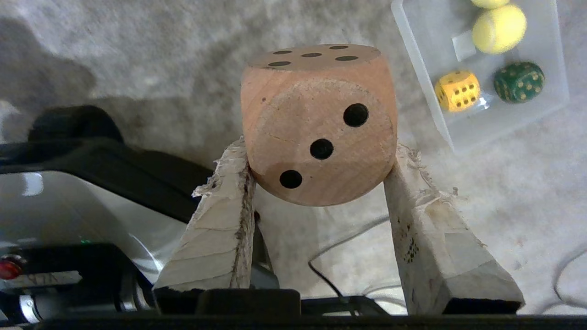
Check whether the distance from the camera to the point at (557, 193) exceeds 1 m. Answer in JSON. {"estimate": false}
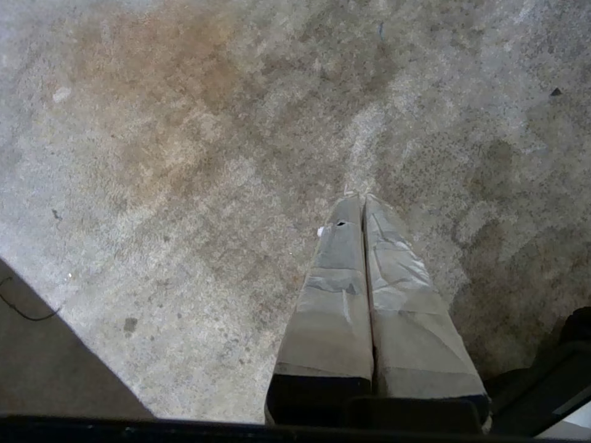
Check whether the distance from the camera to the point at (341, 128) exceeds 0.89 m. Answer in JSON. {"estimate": false}
